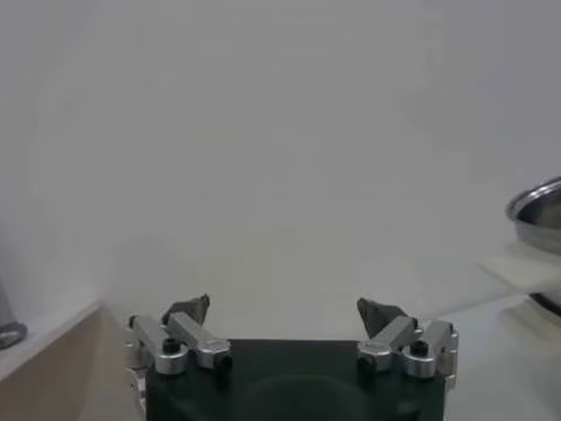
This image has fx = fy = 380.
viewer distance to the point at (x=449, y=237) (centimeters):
62.8
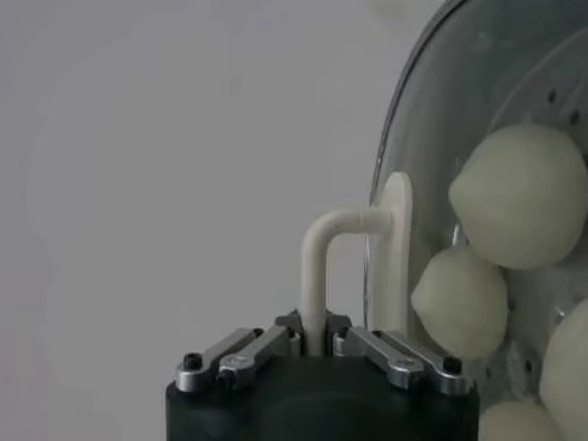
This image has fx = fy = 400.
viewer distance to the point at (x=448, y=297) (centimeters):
26.1
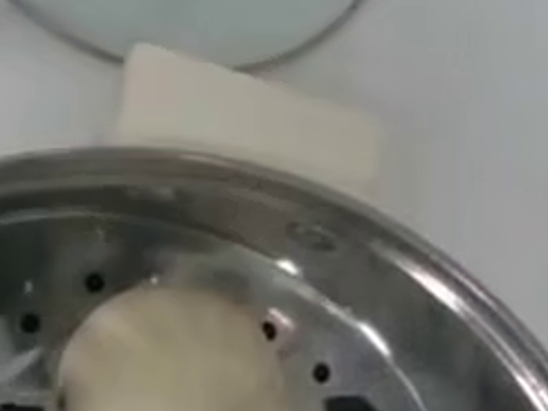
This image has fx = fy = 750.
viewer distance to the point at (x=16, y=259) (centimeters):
22.4
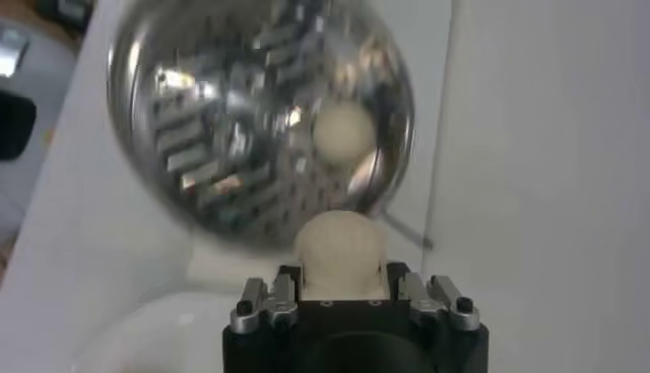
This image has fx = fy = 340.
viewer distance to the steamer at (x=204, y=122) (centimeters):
36.1
